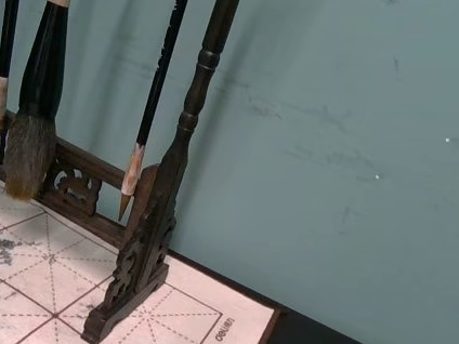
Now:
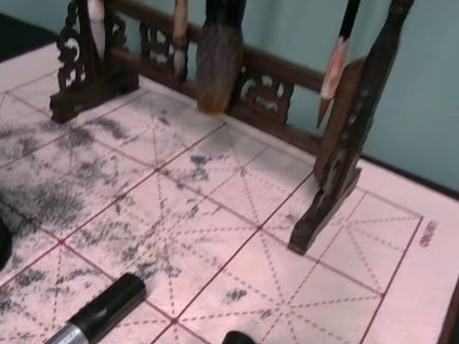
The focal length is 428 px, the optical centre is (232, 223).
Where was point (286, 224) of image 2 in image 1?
[84, 314]
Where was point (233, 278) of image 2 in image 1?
out of view
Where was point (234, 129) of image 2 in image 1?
[53, 218]
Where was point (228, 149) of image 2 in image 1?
[42, 237]
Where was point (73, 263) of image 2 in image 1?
out of view
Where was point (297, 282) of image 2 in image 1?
out of view
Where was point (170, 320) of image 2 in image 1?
out of view
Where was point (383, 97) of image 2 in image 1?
[196, 205]
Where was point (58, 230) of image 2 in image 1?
out of view
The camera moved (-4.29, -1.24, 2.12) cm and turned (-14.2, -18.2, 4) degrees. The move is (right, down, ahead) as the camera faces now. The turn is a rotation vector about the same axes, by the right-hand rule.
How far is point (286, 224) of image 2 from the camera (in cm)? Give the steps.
Same point in image 1: (84, 314)
Lens distortion: small
Corrected for the turn = (84, 314) rotated by (14.2, 18.2, -4) degrees = (230, 209)
Parallax in x = 230 - 286 = -56 px
Pixels from centre = 230 - 232 = -2 px
Depth = (focal length * move right - pixels from centre * move ahead) / parallax = (428 * (-4.29) - (-2) * 2.12) / (-56) = (-1836.12 - (-4.24)) / (-56) = -1831.88 / (-56) = 32.7 cm
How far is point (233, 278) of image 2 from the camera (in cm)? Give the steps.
Same point in image 1: out of view, so can't triangulate
Estimated depth: about 28.5 cm
